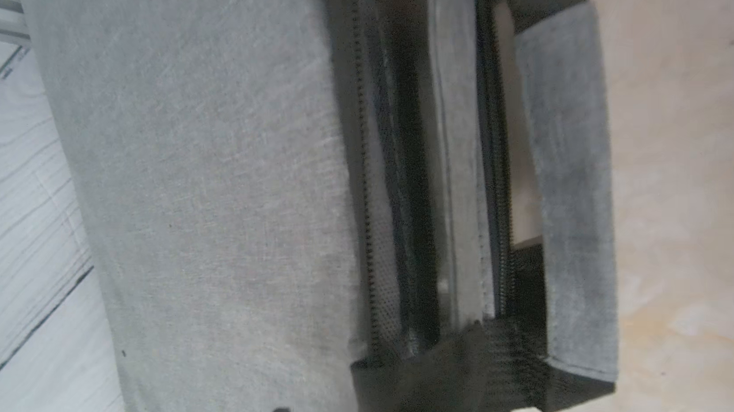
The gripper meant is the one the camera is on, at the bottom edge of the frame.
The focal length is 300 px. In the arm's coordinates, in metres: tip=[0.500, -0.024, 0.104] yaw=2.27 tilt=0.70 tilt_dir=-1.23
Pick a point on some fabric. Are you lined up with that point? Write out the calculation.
Fabric: at (559, 51)
Where the gripper would land, going straight down: (345, 393)
Error right in the image: about 0.043 m
Error up in the image: about 0.101 m
Image right, in the arm's axes = (cos(yaw), sin(yaw)) = (cos(2.27), sin(2.27)) = (-0.644, 0.765)
Image up, in the arm's axes = (-sin(yaw), cos(yaw)) = (-0.765, -0.644)
Move = error right * image right + error up * image up = 0.043 * (-0.644, 0.765) + 0.101 * (-0.765, -0.644) = (-0.105, -0.032) m
Target = tip + move = (0.500, -0.024) + (-0.105, -0.032) = (0.395, -0.056) m
Distance to move = sqrt((-0.105)^2 + (-0.032)^2) = 0.110 m
Lined up (within 0.02 m)? 0.110 >= 0.02, so no
